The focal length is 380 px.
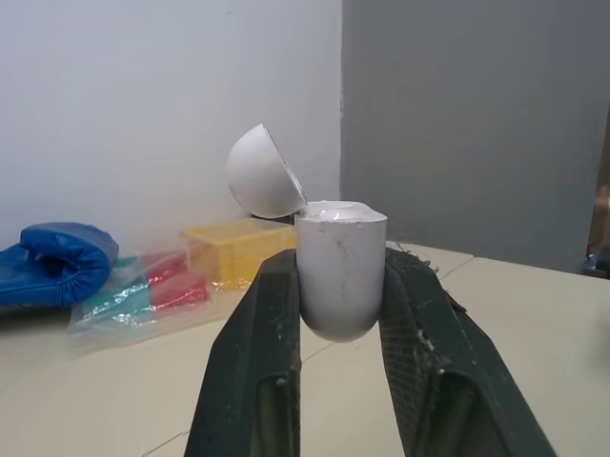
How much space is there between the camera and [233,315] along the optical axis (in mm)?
73

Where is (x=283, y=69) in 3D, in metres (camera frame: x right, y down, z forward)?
(-0.048, -0.347, 0.810)

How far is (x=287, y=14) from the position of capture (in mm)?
795

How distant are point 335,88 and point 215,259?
0.601m

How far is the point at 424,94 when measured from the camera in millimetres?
818

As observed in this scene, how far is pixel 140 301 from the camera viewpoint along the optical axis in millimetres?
450

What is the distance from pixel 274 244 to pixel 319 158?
0.404 m

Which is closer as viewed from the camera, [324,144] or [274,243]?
[274,243]

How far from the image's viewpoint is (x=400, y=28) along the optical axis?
0.819 metres

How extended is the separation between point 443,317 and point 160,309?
439mm

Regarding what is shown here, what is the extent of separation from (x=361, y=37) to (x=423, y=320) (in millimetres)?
957

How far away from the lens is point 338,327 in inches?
3.20

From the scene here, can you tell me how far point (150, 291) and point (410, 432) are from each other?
1.491ft

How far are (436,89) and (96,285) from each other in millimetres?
742

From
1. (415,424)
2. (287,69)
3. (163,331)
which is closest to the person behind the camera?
(415,424)

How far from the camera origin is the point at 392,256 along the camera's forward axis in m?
0.088

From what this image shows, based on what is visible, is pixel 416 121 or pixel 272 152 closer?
pixel 272 152

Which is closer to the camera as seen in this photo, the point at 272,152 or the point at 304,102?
the point at 272,152

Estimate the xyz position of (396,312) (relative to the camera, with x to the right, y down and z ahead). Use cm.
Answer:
(1.8, 1.7, 7.6)

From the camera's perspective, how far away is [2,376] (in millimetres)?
341

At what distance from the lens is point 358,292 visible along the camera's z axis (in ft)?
0.262

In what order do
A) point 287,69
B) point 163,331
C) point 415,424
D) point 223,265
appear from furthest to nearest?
point 287,69
point 223,265
point 163,331
point 415,424

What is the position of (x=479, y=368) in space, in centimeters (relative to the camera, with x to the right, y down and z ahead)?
(2.9, 2.3, 6.0)
